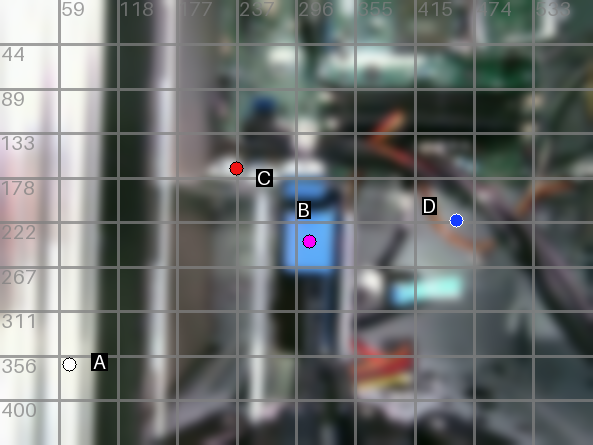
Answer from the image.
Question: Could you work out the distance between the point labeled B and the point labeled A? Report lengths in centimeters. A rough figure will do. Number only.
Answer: 29

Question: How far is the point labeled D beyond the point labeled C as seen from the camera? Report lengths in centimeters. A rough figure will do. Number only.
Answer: 15

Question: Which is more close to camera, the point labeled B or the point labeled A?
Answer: point labeled B

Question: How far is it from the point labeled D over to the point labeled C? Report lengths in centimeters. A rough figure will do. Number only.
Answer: 21

